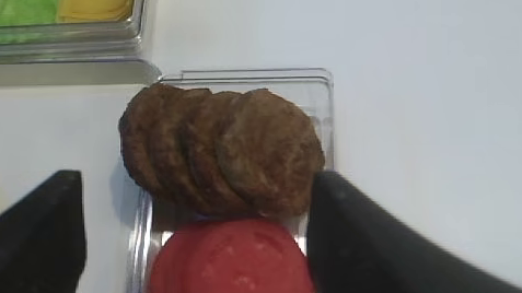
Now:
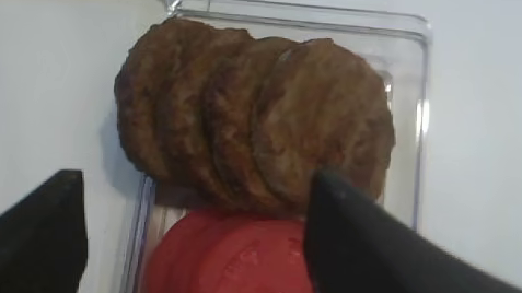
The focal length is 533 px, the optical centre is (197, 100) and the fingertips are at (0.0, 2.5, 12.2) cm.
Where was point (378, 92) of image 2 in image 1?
[306, 125]
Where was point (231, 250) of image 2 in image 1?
[211, 245]
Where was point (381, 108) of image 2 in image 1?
[310, 136]
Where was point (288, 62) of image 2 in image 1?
[237, 102]
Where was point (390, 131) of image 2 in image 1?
[319, 153]
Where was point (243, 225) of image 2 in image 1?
[219, 226]
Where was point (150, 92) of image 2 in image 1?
[143, 128]
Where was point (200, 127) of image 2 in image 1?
[179, 147]
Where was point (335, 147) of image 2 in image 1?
[278, 160]
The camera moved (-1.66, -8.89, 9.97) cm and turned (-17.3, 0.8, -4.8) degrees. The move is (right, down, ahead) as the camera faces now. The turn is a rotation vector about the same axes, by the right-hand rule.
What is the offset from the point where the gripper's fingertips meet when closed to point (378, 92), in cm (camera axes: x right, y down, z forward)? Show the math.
In image 1: (306, 125)
Lens distortion: small
Without the rotation = (306, 125) rotated by (17.3, -0.8, 4.8) degrees = (306, -29)
Disparity in y = -29 - 92 = -121 px
Pixels from centre = -29 - 100 = -129 px
Depth = (focal length * move down - pixels from centre * move ahead) / disparity = (533 * (-8.89) - (-129) * 9.97) / (-121) = (-4738.37 - (-1286.13)) / (-121) = -3452.24 / (-121) = 28.5 cm
Right of the camera = (x - centre x) * depth / focal length = (378 - 197) * 28.5 / 533 = 9.7 cm
Down from the camera = (y - centre y) * depth / focal length = (92 - 100) * 28.5 / 533 = -0.4 cm
Offset = (right, down, depth) - fingertips = (9.7, -0.4, 28.5) - (0.0, 2.5, 12.2) = (9.7, -2.9, 16.3) cm
Between the fingers? no
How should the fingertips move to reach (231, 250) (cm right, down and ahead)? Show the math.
In image 1: (211, 245)
Lens distortion: small
Without the rotation = (211, 245) rotated by (17.3, -0.8, 4.8) degrees = (198, 81)
Disparity in y = 81 - 250 = -169 px
Pixels from centre = 81 - 100 = -19 px
Depth = (focal length * move down - pixels from centre * move ahead) / disparity = (533 * (-8.89) - (-19) * 9.97) / (-169) = (-4738.37 - (-189.43)) / (-169) = -4548.94 / (-169) = 26.9 cm
Right of the camera = (x - centre x) * depth / focal length = (231 - 197) * 26.9 / 533 = 1.7 cm
Down from the camera = (y - centre y) * depth / focal length = (250 - 100) * 26.9 / 533 = 7.6 cm
Offset = (right, down, depth) - fingertips = (1.7, 7.6, 26.9) - (0.0, 2.5, 12.2) = (1.7, 5.1, 14.7) cm
Between the fingers? no
